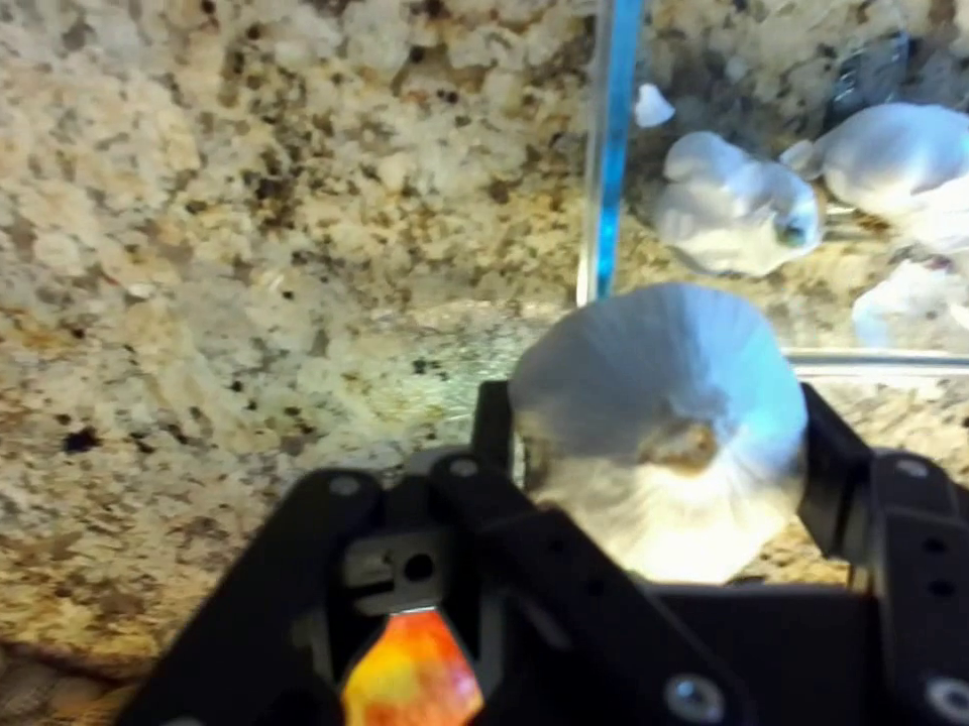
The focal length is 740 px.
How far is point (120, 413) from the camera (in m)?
0.31
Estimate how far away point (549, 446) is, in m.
0.14
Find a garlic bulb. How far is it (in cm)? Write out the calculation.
Pixel: (656, 394)
Edges: (528, 462), (805, 413)
Size in the image = sqrt((805 - 528)**2 + (462 - 413)**2) = 281 px
Real size ~ 5.4 cm
Depth = focal length * real size / size in the image = 740 * 5.4 / 281 = 14.2 cm
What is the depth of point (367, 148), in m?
0.25
